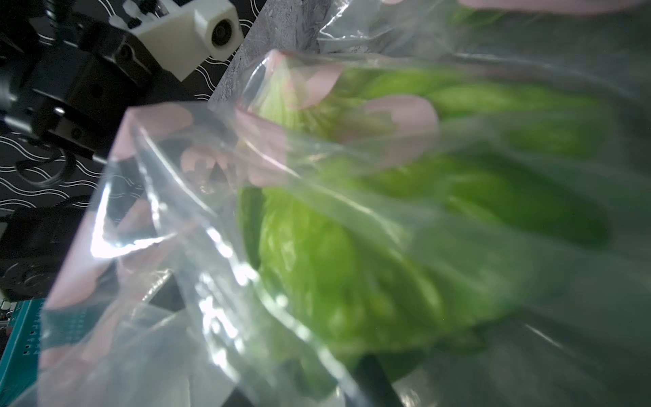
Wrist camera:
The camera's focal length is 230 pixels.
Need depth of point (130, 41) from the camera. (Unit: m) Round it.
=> Approx. 0.13 m.
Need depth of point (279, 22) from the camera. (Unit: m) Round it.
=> Approx. 0.31 m.
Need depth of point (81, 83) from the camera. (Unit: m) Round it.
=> Approx. 0.12 m.
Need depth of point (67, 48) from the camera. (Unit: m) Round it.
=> Approx. 0.12 m.
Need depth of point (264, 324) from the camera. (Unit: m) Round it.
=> Approx. 0.08 m.
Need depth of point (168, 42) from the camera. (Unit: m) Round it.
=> Approx. 0.15 m.
